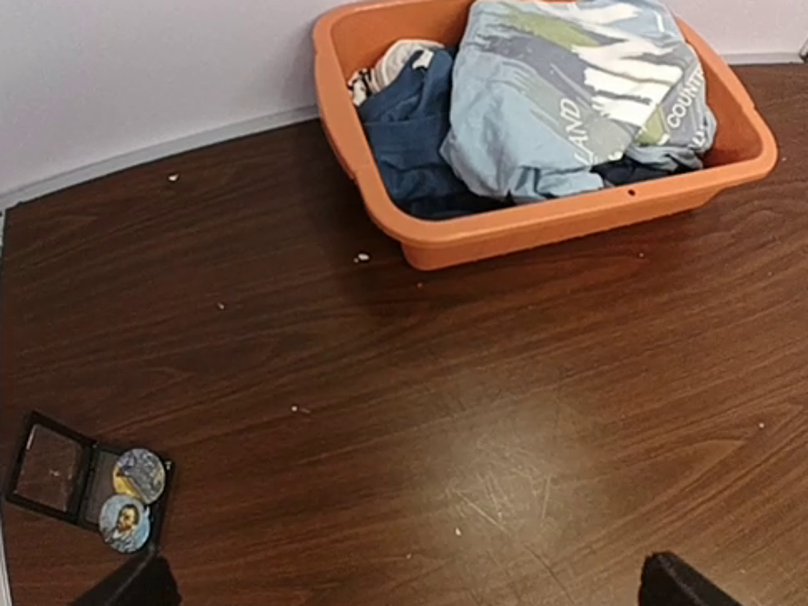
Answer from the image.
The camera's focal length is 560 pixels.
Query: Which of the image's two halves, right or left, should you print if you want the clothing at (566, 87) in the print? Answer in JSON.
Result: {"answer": "right"}
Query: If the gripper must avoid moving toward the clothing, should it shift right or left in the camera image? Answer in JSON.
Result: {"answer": "left"}
